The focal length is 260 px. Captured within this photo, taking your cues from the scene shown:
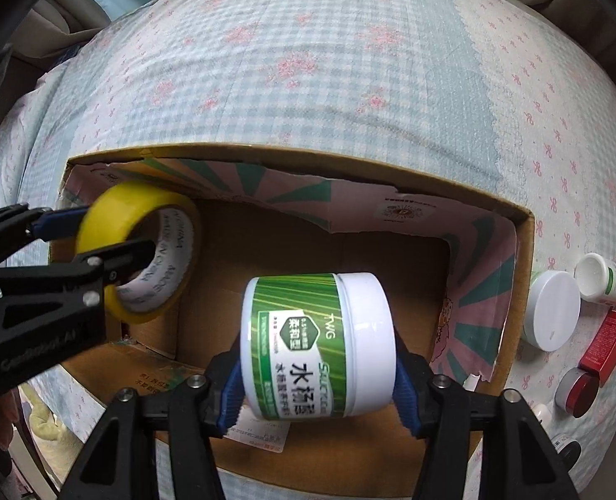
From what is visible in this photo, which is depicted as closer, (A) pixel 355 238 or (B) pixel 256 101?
(A) pixel 355 238

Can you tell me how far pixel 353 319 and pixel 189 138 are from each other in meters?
0.23

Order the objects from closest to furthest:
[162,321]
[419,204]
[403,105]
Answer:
[419,204] → [403,105] → [162,321]

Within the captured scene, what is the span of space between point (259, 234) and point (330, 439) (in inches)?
6.21

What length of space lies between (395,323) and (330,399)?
117 millimetres

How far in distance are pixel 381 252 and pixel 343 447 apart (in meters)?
0.14

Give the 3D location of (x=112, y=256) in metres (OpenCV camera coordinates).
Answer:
(-0.096, 0.001, 0.098)

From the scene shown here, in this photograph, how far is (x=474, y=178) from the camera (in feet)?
0.58

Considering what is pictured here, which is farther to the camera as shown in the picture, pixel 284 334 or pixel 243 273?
pixel 243 273

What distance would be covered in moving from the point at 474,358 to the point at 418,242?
9.7 cm

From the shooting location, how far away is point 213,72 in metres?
0.22

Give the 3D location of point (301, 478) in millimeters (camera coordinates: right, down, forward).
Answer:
(-5, 124, 97)

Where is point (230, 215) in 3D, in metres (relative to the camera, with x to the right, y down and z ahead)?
(-0.063, -0.028, 0.200)

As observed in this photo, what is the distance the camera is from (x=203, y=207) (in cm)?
20.3

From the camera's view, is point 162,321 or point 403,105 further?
point 162,321

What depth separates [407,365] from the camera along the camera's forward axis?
83 millimetres

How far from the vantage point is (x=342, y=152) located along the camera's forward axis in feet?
0.64

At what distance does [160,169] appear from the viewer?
0.14 m

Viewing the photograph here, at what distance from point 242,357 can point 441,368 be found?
0.443 ft

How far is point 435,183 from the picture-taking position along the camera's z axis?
93 millimetres

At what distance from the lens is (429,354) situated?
0.17m

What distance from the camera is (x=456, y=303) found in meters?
0.15

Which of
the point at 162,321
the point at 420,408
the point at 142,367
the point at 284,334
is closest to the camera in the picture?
the point at 420,408
